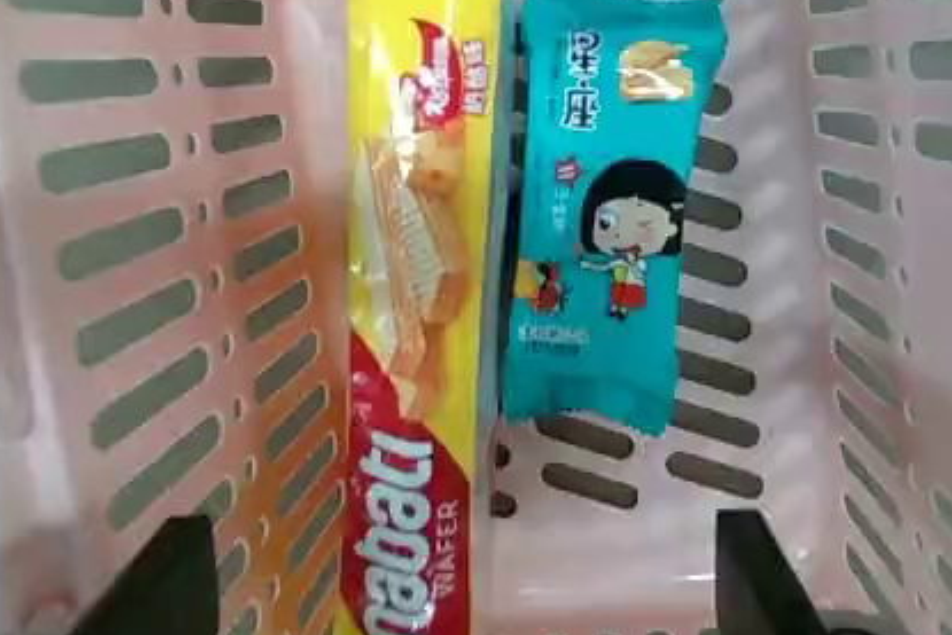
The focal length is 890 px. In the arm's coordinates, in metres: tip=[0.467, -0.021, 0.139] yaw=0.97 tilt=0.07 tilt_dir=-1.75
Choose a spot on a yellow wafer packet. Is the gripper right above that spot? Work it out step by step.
Yellow wafer packet: at (409, 413)
Going straight down, the gripper lands at: (505, 392)
Offset right in the picture ≈ -0.018 m
Offset up in the picture ≈ 0.006 m, after correcting for the viewing angle (in raw pixels, the point is below the landing spot)
Picture right, in the arm's axes = (cos(yaw), sin(yaw)) = (cos(0.97), sin(0.97)) = (0.565, 0.825)
Picture up, in the arm's axes = (-sin(yaw), cos(yaw)) = (-0.825, 0.565)
Move = offset right · picture right + offset up · picture up = -0.018 · (0.565, 0.825) + 0.006 · (-0.825, 0.565) = (-0.015, -0.011) m
Goal = tip + move = (0.467, -0.021) + (-0.015, -0.011) = (0.452, -0.032) m
Distance to move = √((-0.015)² + (-0.011)²) = 0.019 m
Lined up (within 0.02 m)? 0.019 < 0.02, so yes
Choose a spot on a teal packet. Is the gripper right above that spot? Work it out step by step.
Teal packet: at (599, 244)
Going straight down, the gripper lands at: (505, 392)
Offset right in the picture ≈ 0.024 m
Offset up in the picture ≈ 0.032 m
Picture right, in the arm's axes = (cos(yaw), sin(yaw)) = (cos(0.97), sin(0.97)) = (0.565, 0.825)
Picture up, in the arm's axes = (-sin(yaw), cos(yaw)) = (-0.825, 0.565)
Move = offset right · picture right + offset up · picture up = 0.024 · (0.565, 0.825) + 0.032 · (-0.825, 0.565) = (-0.013, 0.038) m
Goal = tip + move = (0.467, -0.021) + (-0.013, 0.038) = (0.454, 0.017) m
Distance to move = √((-0.013)² + 0.038²) = 0.040 m
Lined up (within 0.02 m)? 0.040 ≥ 0.02, so no
